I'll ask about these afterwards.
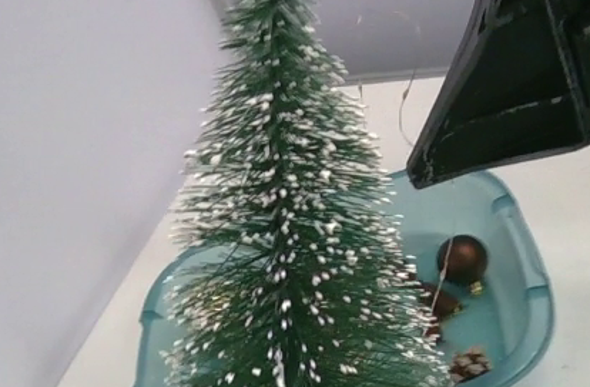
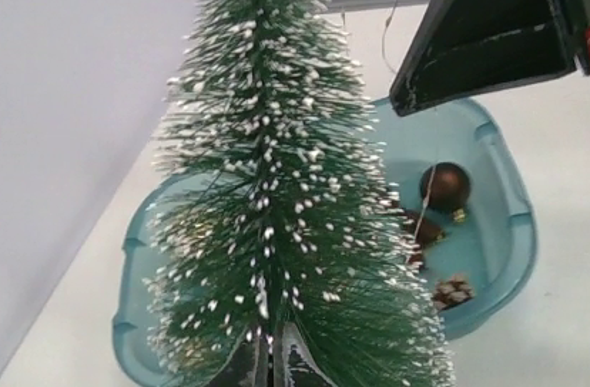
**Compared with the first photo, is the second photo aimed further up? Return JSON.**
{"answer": "no"}

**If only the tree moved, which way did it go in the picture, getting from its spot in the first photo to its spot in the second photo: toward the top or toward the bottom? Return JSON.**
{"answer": "toward the top"}

